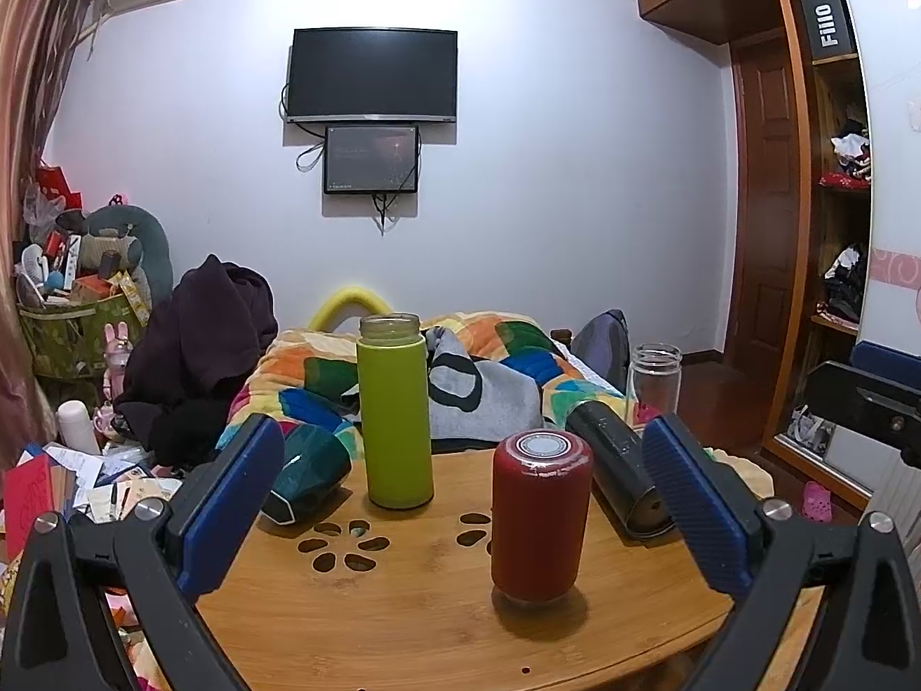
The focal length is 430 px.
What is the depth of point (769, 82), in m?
1.810
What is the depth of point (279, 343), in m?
1.001
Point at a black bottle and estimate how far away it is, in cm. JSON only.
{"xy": [619, 477], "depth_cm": 33.6}
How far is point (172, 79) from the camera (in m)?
1.480
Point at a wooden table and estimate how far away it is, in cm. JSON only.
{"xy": [408, 635], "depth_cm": 21.7}
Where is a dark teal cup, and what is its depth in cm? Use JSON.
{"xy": [308, 473], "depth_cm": 34.2}
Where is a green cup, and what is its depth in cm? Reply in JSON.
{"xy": [394, 411], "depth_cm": 36.1}
